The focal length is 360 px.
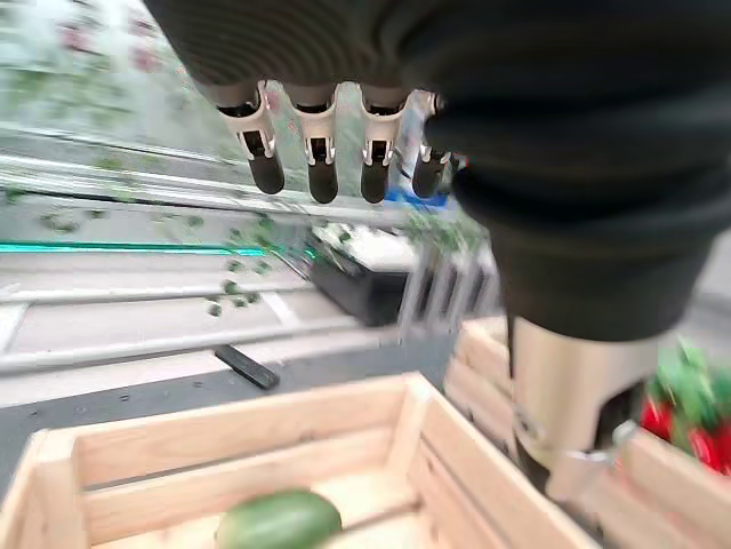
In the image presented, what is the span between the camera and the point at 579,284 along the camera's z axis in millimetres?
68

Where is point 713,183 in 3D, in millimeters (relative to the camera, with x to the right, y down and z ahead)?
(51, -17, 54)

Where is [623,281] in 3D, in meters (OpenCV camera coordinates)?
(0.045, -0.002, 0.065)

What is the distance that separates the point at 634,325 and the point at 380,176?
5.30 inches

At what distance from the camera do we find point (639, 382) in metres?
0.079

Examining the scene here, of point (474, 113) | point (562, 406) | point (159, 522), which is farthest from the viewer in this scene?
point (159, 522)

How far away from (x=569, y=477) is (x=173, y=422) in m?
0.263

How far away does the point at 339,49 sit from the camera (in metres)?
0.067

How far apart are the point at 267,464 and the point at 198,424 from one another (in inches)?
2.76

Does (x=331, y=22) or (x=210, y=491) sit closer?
(x=331, y=22)

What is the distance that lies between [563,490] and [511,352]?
40mm

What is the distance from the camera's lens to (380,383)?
0.348m

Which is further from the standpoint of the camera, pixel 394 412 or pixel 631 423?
pixel 394 412

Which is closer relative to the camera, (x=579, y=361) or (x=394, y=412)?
(x=579, y=361)

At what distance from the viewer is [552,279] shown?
0.233ft

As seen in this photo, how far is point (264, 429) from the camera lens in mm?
295

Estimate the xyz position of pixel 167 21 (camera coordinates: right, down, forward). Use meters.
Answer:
(-0.039, -0.052, 0.068)

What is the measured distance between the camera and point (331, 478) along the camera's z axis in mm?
336

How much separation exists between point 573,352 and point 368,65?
0.238ft

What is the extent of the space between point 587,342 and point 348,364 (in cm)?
53.5

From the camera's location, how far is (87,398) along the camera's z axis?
42.9cm

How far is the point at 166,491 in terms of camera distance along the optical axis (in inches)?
10.40

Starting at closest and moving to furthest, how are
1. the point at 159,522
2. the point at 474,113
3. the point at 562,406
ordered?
1. the point at 474,113
2. the point at 562,406
3. the point at 159,522
